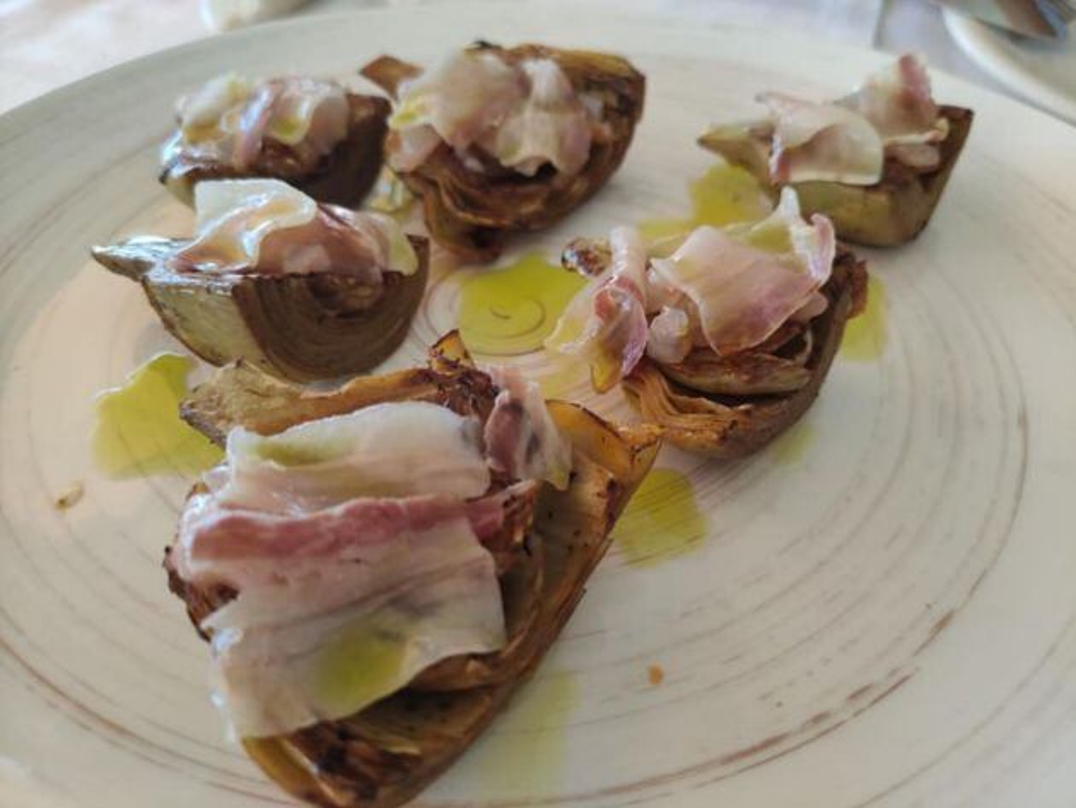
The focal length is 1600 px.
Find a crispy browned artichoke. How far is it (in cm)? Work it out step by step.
Location: (274, 311)
Edge pixels: (93, 253), (407, 328)
Apparent size = √((407 − 93)² + (328 − 253)²) = 323 px
Real size ≈ 5.2 cm
Depth = focal length × real size ÷ apparent size = 1600 × 5.2 ÷ 323 = 25.8 cm
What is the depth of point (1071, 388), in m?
0.256
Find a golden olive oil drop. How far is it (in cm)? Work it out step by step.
Location: (714, 204)
Edge pixels: (641, 233), (760, 187)
Apparent size = √((760 − 641)² + (233 − 187)²) = 128 px
Real size ≈ 2.4 cm
Depth = focal length × real size ÷ apparent size = 1600 × 2.4 ÷ 128 = 30.0 cm
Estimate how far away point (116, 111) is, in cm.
31.7
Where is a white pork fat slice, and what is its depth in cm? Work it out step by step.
Location: (347, 612)
Edge pixels: (214, 673), (484, 550)
Apparent size = √((484 − 214)² + (673 − 550)²) = 297 px
Real size ≈ 3.7 cm
Depth = focal length × real size ÷ apparent size = 1600 × 3.7 ÷ 297 = 19.9 cm
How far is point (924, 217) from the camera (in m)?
0.287
